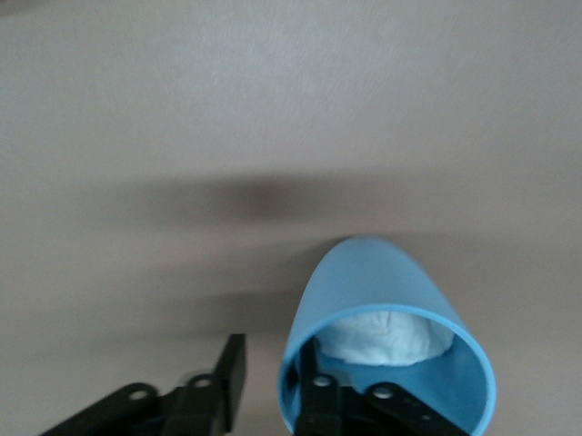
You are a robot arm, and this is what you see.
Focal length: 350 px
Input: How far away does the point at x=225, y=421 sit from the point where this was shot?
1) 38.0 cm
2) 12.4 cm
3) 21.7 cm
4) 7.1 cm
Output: 2
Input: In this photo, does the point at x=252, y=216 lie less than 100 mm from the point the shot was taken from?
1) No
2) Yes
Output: 1
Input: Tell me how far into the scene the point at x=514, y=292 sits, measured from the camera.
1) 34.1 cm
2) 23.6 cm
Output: 2
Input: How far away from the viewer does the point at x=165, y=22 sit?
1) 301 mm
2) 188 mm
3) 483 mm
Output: 2
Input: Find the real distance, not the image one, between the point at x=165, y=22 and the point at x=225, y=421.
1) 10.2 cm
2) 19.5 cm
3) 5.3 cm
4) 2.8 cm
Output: 2
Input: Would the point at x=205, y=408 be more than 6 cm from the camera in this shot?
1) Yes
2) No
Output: 1
